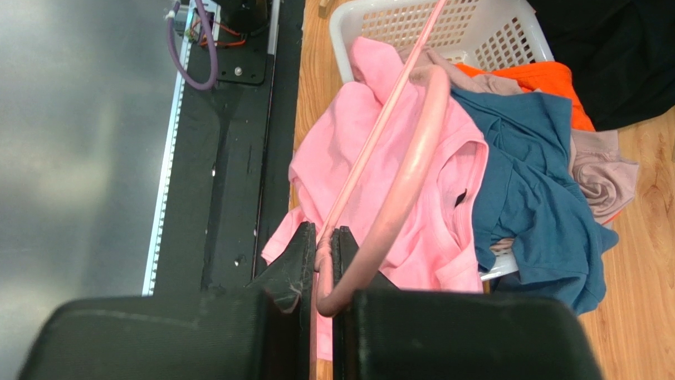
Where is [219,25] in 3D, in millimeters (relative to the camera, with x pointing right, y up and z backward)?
(-167, 231, -499)

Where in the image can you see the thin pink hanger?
(405,171)

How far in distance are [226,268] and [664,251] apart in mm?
626

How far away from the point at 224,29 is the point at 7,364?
19.13 inches

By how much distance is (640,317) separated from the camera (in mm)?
509

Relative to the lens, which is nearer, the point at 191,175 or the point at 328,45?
the point at 191,175

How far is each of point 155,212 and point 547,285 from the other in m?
0.467

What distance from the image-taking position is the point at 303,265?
0.097 meters

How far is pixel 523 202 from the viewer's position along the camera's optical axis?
41.0 centimetres

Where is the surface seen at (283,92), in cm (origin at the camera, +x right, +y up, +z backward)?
(-7.8, 14.0, -51.6)

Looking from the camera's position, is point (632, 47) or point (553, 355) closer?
point (553, 355)

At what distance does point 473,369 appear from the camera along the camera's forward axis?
1.18 inches

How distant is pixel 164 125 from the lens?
0.471 metres

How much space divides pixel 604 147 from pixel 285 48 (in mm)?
431

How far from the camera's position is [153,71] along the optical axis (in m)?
0.486

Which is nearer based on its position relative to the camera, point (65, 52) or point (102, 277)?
point (102, 277)

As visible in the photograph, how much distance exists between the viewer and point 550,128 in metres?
0.425

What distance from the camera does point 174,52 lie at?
48.9 cm
